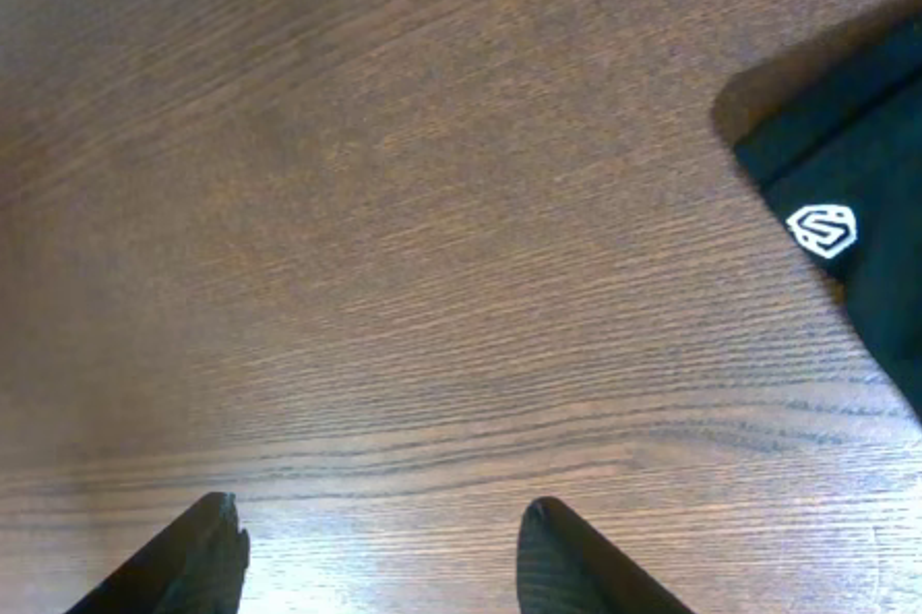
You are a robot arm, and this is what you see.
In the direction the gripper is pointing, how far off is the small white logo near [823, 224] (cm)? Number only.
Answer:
10.7
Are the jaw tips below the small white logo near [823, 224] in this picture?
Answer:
yes
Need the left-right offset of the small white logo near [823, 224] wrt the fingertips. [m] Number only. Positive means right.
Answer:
+0.125
